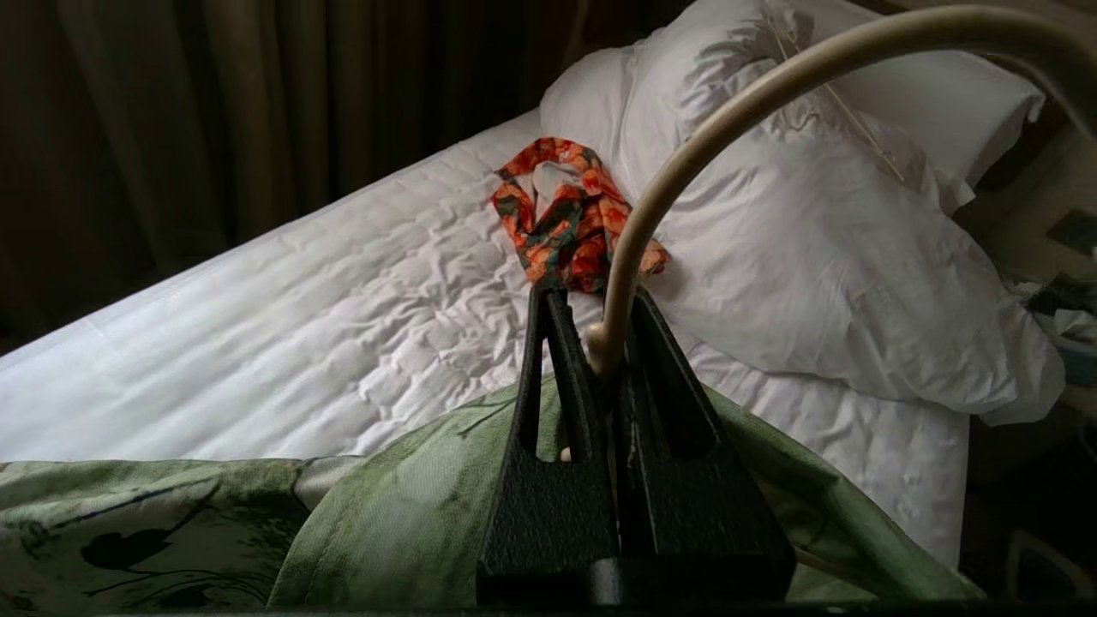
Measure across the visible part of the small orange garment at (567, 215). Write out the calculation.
True size ≈ 22.8 cm
Edges: (516, 248), (615, 186)
Apparent size = √((615 − 516)² + (248 − 186)²) = 117 px
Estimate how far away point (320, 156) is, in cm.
171.4
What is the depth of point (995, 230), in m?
1.514
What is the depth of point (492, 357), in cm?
86.5
